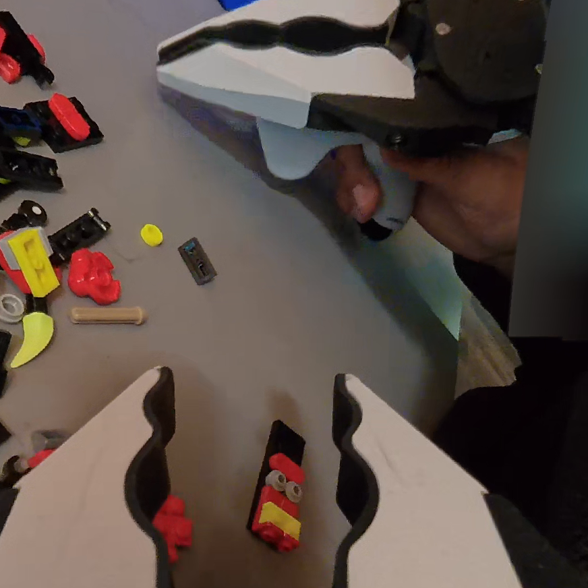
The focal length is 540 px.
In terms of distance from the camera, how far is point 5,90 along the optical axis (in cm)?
19.5

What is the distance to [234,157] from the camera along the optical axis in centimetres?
28.6

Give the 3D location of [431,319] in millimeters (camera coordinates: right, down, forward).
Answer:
(93, 24, 382)

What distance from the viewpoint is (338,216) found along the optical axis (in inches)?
13.64

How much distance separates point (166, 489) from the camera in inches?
4.13

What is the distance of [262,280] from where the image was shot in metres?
0.252

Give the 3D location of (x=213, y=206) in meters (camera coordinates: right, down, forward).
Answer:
(-0.036, -0.033, 0.252)

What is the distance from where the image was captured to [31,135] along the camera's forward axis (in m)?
0.185

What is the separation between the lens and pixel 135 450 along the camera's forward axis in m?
0.096

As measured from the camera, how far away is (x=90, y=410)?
0.496 feet

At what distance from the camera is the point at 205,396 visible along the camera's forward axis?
188 mm
